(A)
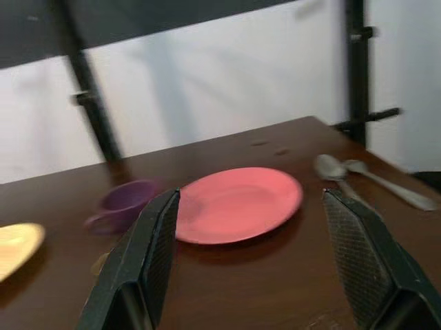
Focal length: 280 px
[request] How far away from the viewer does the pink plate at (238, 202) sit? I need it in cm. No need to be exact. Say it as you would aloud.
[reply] forty-two centimetres
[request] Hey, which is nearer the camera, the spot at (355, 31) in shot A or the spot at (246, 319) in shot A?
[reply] the spot at (246, 319) in shot A
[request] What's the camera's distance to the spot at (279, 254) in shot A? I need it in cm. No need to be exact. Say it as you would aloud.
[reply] thirty centimetres
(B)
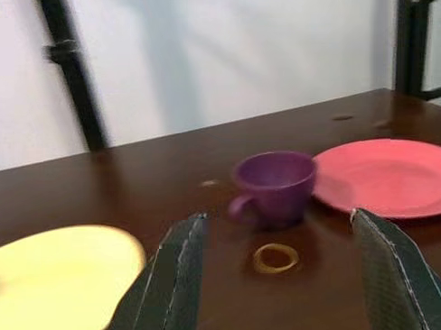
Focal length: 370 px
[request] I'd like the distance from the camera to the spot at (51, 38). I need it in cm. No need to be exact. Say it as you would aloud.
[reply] seventy-one centimetres
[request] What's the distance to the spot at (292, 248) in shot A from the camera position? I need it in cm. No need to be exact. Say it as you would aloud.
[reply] thirty-one centimetres
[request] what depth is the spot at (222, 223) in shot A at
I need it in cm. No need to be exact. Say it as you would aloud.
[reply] thirty-eight centimetres
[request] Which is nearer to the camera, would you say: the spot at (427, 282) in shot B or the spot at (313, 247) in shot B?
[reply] the spot at (427, 282) in shot B
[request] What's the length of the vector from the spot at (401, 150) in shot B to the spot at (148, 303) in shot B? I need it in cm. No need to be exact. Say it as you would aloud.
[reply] forty-eight centimetres
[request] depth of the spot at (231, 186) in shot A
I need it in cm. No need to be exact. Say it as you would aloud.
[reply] forty-seven centimetres
